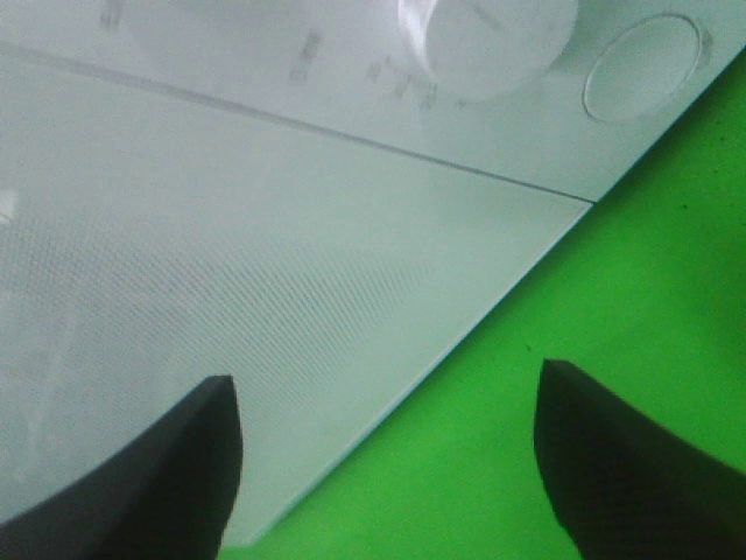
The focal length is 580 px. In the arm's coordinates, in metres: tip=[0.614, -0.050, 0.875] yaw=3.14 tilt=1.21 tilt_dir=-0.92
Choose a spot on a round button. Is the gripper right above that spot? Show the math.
Round button: pixel (480, 49)
Spot straight below the gripper: (738, 462)
Offset right in the picture ≈ 0.041 m (measured parallel to the ground, though from here the point appears left of the landing spot)
Offset up in the picture ≈ 0.066 m
Picture right, in the arm's axes = (cos(yaw), sin(yaw)) = (cos(3.14), sin(3.14)) = (-1.000, 0.002)
Picture up, in the arm's axes = (-sin(yaw), cos(yaw)) = (-0.002, -1.000)
Move = offset right × picture right + offset up × picture up = 0.041 × (-1.000, 0.002) + 0.066 × (-0.002, -1.000) = (-0.041, -0.066) m
New position = tip + move = (0.614, -0.050) + (-0.041, -0.066) = (0.573, -0.116) m
Distance to move = √((-0.041)² + (-0.066)²) = 0.078 m
Lined up (within 0.02 m)? 0.078 ≥ 0.02, so no
